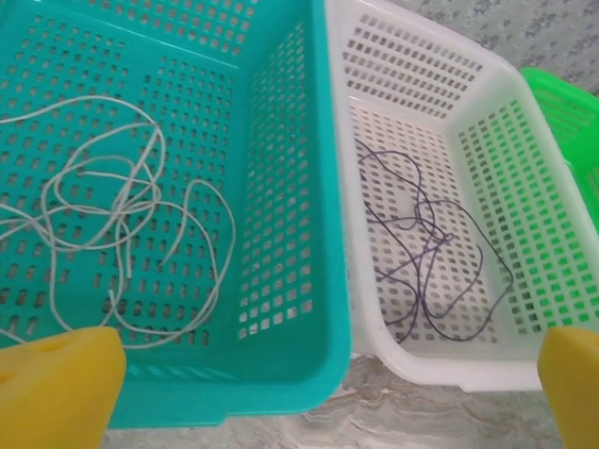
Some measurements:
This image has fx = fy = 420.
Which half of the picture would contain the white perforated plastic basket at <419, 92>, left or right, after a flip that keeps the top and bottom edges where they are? Left
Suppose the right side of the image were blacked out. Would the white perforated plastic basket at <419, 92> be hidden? Yes
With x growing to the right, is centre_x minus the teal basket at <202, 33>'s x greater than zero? Yes
